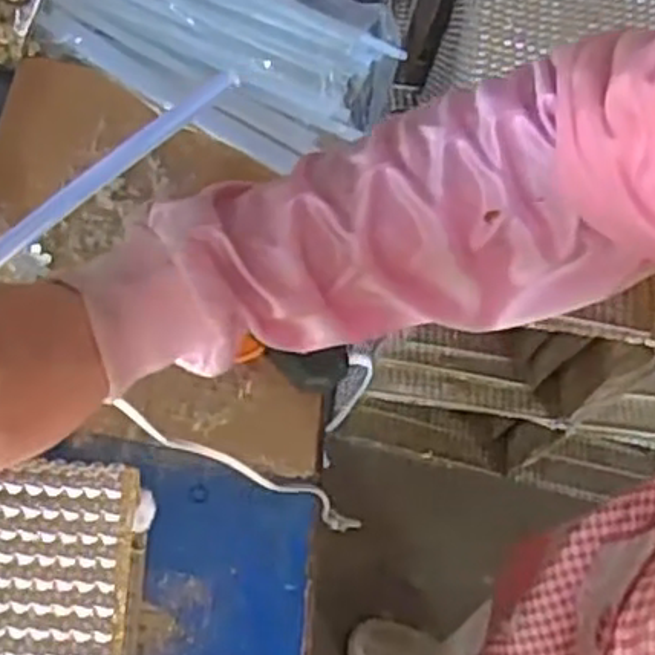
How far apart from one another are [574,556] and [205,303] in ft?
1.559

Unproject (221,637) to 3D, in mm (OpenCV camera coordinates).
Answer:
(-74, 205, 643)

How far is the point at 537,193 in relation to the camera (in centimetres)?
39.6

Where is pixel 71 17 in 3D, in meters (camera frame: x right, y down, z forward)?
(-0.246, -0.298, 0.826)

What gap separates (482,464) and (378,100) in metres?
0.761

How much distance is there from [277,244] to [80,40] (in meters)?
0.536

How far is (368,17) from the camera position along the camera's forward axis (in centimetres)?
83.8

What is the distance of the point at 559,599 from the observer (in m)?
0.748

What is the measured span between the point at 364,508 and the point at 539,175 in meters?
1.042

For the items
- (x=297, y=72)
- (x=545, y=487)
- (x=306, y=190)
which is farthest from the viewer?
(x=545, y=487)

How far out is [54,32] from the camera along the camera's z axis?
0.813 meters

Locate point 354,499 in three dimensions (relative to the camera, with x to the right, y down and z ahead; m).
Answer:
(0.033, 0.243, 1.385)

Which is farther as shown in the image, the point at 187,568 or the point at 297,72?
the point at 297,72

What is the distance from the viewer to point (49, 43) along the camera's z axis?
31.81 inches

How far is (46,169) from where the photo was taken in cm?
76.4

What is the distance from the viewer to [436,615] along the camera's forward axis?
1.403 metres

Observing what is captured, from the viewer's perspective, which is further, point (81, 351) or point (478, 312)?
point (478, 312)

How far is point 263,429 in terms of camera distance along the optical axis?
2.287 feet

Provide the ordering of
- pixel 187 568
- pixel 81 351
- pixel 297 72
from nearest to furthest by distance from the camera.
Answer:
pixel 81 351, pixel 187 568, pixel 297 72

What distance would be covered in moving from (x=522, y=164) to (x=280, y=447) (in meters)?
0.368

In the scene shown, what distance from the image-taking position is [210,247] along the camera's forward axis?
13.77 inches

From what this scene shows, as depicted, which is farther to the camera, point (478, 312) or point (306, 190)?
point (478, 312)

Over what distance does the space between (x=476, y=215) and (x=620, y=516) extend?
1.219ft
